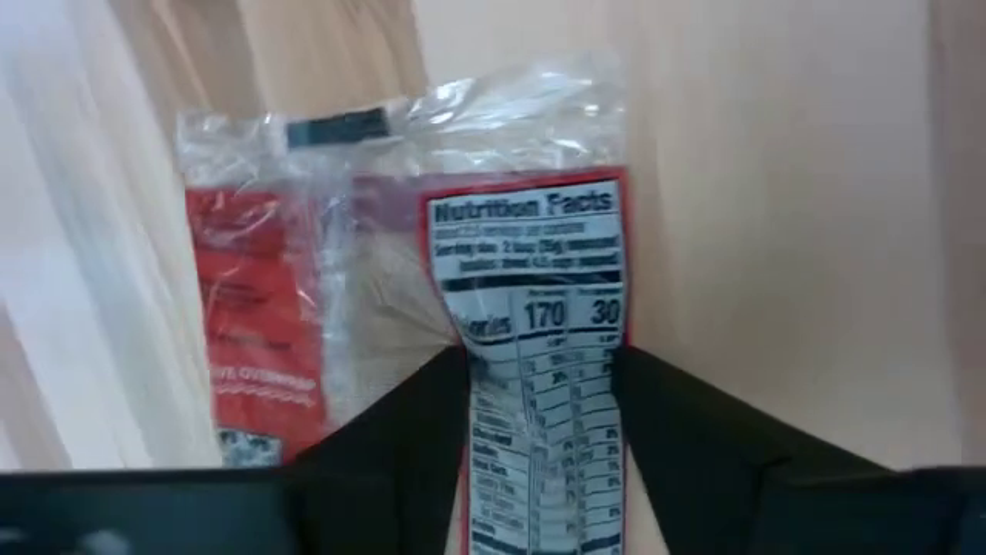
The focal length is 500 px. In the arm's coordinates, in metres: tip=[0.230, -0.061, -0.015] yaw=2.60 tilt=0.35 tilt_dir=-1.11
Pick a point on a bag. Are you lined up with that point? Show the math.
Bag: at (524, 309)
Spot straight below the gripper: (543, 369)
Offset right in the image ~ 0.000 m
Offset up in the image ~ 0.017 m
Image right, in the arm's axes = (cos(yaw), sin(yaw)) = (cos(2.60), sin(2.60)) = (-0.857, 0.516)
Image up, in the arm's axes = (-sin(yaw), cos(yaw)) = (-0.516, -0.857)
Move = offset right * image right + offset up * image up = 0.000 * (-0.857, 0.516) + 0.017 * (-0.516, -0.857) = (-0.009, -0.015) m
New position = tip + move = (0.230, -0.061) + (-0.009, -0.015) = (0.221, -0.076) m
Length of the move = sqrt((-0.009)**2 + (-0.015)**2) = 0.017 m
Lined up (within 0.02 m)? 0.017 < 0.02, so yes
